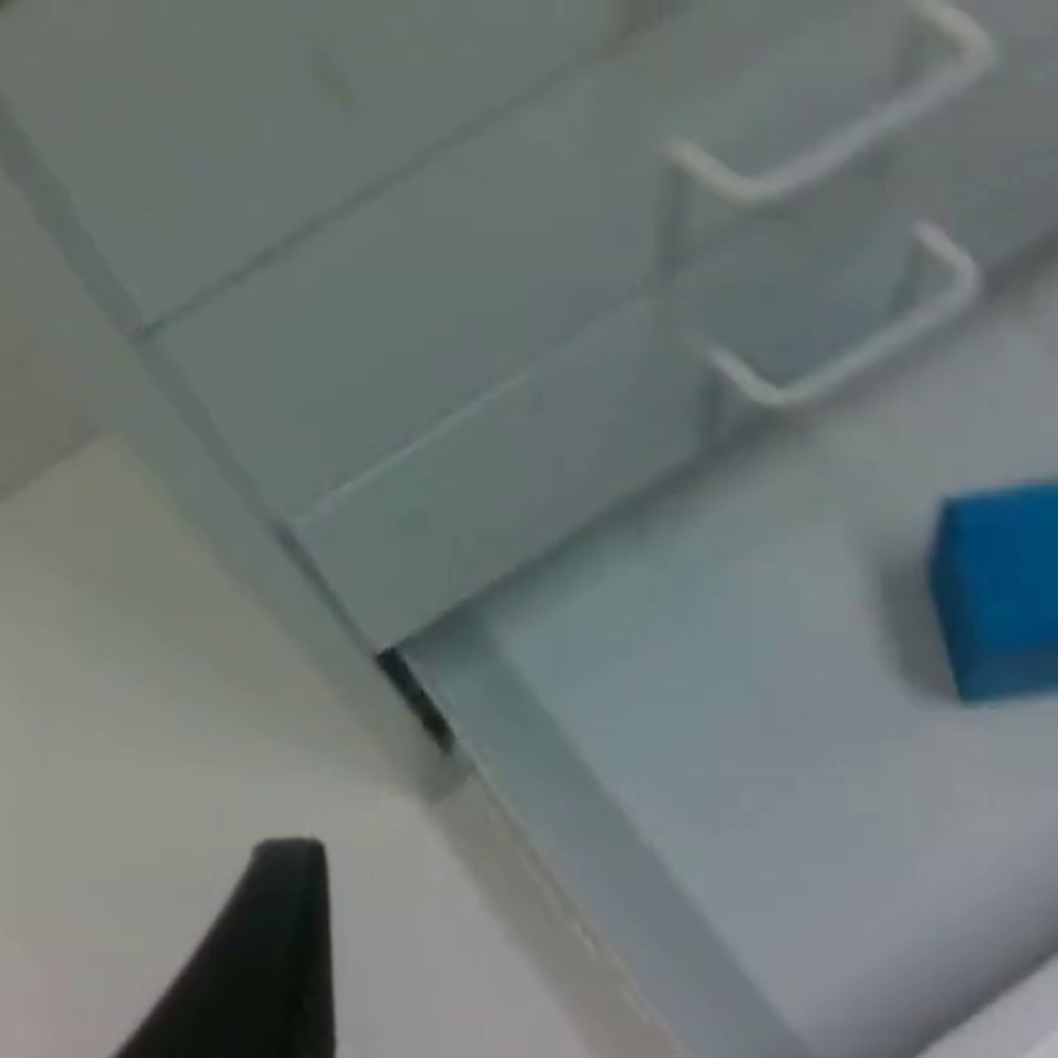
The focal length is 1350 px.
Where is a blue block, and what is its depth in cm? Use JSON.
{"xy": [995, 594], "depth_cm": 39.2}
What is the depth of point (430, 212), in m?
0.295
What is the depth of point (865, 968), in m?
0.405
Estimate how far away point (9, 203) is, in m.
0.249
